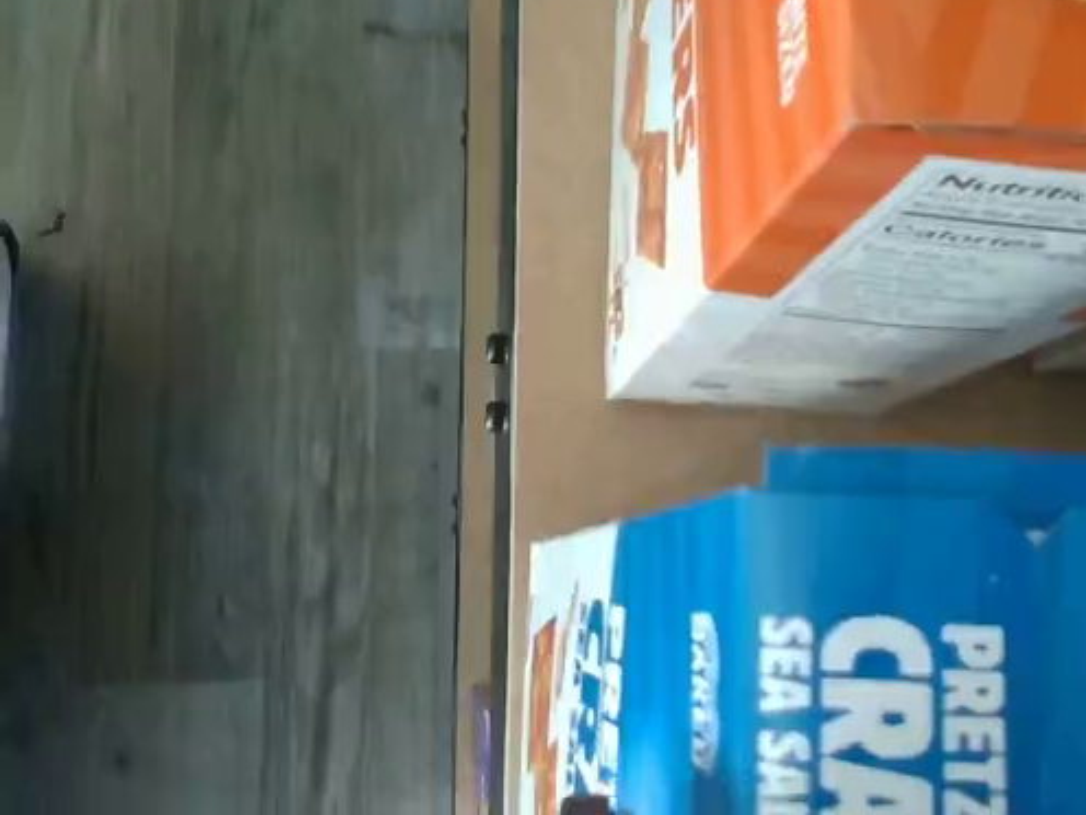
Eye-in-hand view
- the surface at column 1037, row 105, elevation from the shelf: 0.21 metres
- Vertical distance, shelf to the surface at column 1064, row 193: 0.19 metres
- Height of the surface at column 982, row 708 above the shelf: 0.21 metres
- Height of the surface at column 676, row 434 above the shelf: 0.00 metres
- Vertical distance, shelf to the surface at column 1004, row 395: 0.00 metres
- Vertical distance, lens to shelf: 0.33 metres
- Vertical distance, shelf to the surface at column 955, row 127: 0.21 metres
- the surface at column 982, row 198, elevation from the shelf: 0.19 metres
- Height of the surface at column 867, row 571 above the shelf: 0.21 metres
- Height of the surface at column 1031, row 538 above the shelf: 0.21 metres
